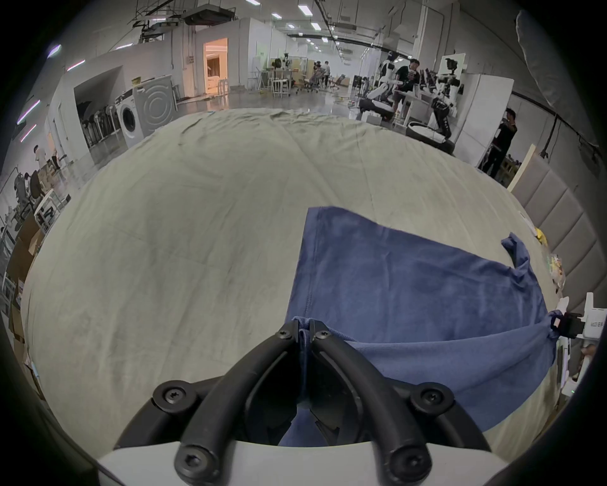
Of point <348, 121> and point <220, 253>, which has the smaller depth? point <220, 253>
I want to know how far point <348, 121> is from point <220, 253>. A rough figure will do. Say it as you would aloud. six hundred eighty-one millimetres
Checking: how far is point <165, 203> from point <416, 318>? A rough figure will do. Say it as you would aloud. three hundred sixty-five millimetres
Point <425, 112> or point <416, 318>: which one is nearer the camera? point <416, 318>
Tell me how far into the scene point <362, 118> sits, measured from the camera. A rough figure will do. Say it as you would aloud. two thousand four hundred fifty-four millimetres
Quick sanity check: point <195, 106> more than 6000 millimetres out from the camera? no
